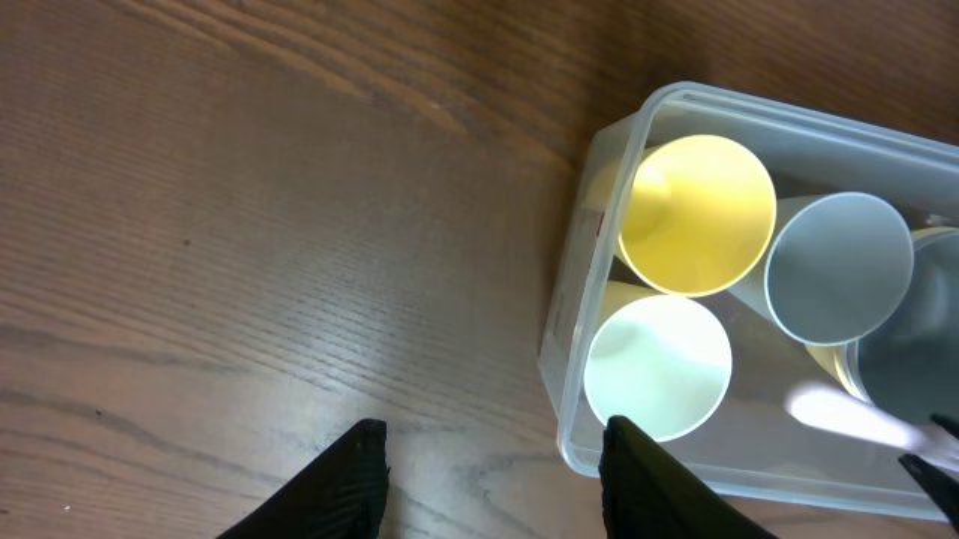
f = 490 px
side shift to align with the container @ (x=577, y=324) (centimeters)	right by 4.3
lateral correction for the pale green cup @ (x=657, y=367) (centimeters)	right by 9.1
gripper lateral delta to the yellow cup @ (x=697, y=214) (centimeters)	right by 12.1
the yellow cup @ (x=697, y=214) depth along approach from the gripper tips (centimeters)	19.1
